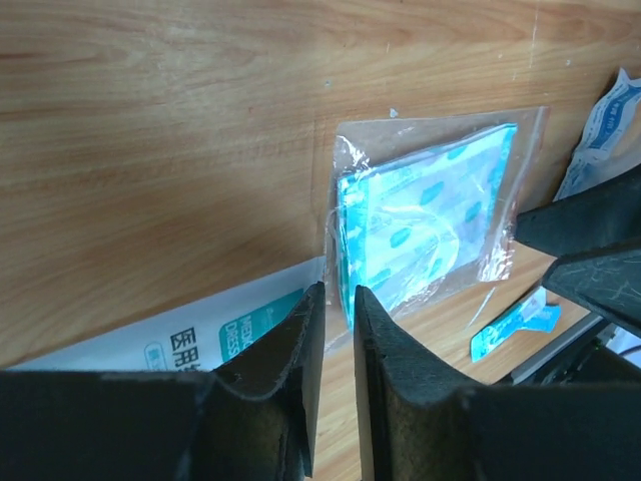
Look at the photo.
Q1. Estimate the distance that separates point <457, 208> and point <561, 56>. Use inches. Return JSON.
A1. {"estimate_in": 3.1}

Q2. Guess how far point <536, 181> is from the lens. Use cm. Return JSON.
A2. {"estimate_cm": 21.9}

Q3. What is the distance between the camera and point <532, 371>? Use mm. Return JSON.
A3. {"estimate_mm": 406}

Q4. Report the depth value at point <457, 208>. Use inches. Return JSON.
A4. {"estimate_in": 7.1}

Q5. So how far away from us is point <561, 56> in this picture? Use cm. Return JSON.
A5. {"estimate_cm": 17.7}

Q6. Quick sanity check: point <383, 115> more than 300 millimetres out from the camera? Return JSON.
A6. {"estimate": false}

